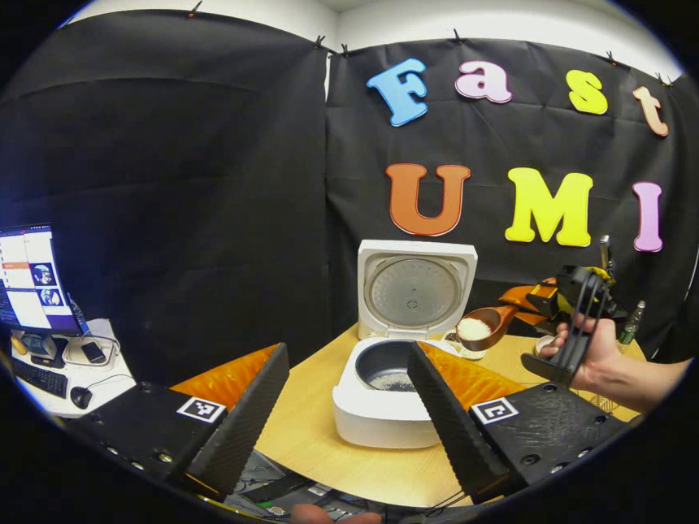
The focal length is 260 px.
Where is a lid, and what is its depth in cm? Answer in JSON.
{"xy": [415, 274], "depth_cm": 44.9}
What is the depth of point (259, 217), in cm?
78.9
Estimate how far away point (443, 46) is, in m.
0.72
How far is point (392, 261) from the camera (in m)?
0.45
